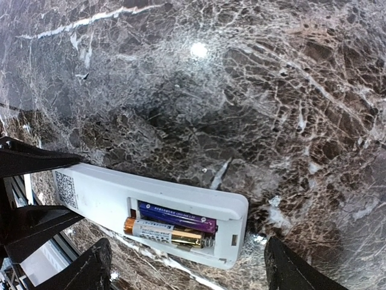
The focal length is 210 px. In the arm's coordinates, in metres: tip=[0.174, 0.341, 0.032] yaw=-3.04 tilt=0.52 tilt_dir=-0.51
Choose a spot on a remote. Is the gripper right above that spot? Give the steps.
Remote: at (150, 202)
Spot straight below the gripper: (188, 249)
Error right in the image ≈ -0.022 m
Error up in the image ≈ 0.021 m
Image right, in the arm's axes = (cos(yaw), sin(yaw)) = (cos(-3.04), sin(-3.04)) = (-0.995, -0.101)
Image up, in the arm's axes = (-sin(yaw), cos(yaw)) = (0.101, -0.995)
Move = error right * image right + error up * image up = -0.022 * (-0.995, -0.101) + 0.021 * (0.101, -0.995) = (0.024, -0.019) m
Target = tip + move = (0.174, 0.341) + (0.024, -0.019) = (0.198, 0.322) m
Length of the move = sqrt(0.024^2 + (-0.019)^2) = 0.031 m
Lined up (within 0.02 m)? 0.031 >= 0.02, so no
